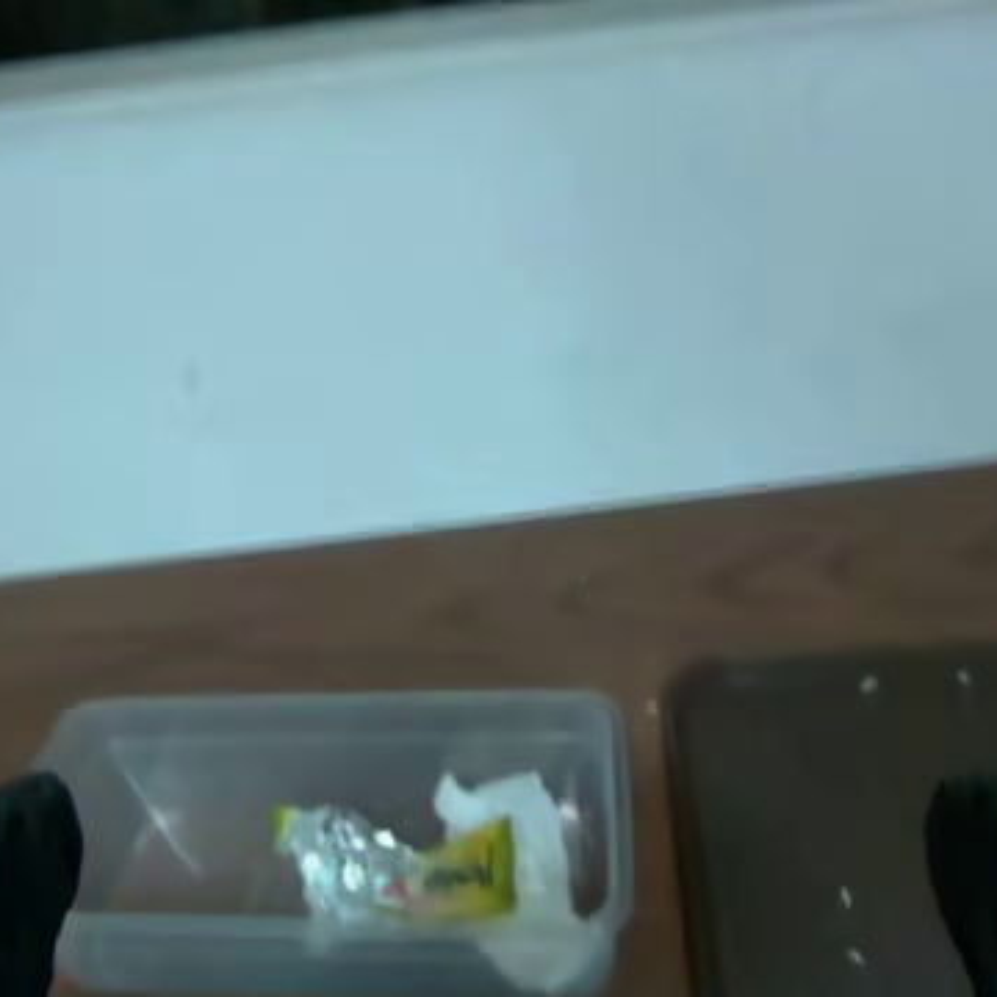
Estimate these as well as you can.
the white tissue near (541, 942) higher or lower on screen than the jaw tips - Lower
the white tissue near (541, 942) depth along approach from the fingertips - 21 cm
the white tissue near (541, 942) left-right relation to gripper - Right
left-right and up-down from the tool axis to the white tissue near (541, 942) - Right 2 cm, then down 29 cm
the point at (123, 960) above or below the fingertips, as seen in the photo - Below
